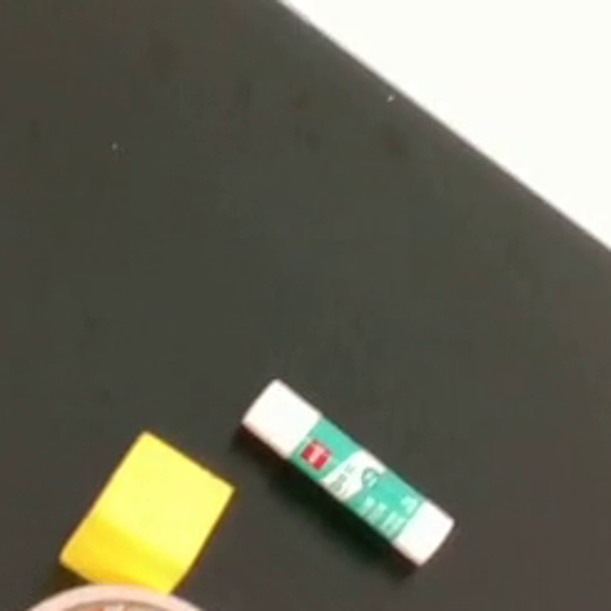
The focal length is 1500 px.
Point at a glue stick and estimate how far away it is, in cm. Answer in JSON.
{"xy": [283, 420], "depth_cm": 54.4}
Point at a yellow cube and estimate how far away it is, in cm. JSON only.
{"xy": [155, 514], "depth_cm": 47.0}
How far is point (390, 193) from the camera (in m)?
0.672
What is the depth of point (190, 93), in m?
0.657
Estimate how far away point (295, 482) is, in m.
0.548
